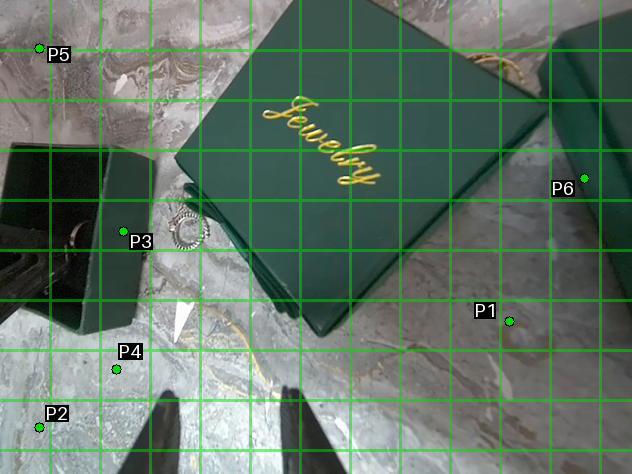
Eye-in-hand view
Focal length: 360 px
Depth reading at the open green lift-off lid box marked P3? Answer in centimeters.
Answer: 16.0 cm
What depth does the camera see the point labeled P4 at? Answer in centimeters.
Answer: 17.7 cm
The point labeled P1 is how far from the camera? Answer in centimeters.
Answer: 13.9 cm
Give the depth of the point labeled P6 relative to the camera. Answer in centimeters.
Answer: 12.1 cm
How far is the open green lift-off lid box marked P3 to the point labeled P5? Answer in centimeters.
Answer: 16.9 cm
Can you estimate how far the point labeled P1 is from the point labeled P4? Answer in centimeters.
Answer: 17.4 cm
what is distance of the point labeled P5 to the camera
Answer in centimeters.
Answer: 21.3 cm
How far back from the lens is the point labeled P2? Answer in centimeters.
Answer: 18.8 cm
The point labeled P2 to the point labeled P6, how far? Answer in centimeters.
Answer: 27.0 cm
